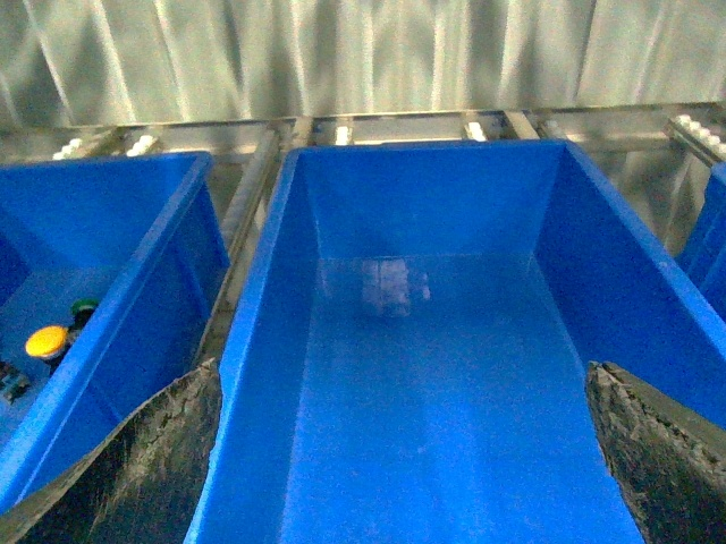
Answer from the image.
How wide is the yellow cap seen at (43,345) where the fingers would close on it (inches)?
1.6 inches
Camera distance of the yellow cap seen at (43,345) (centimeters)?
48.2 centimeters
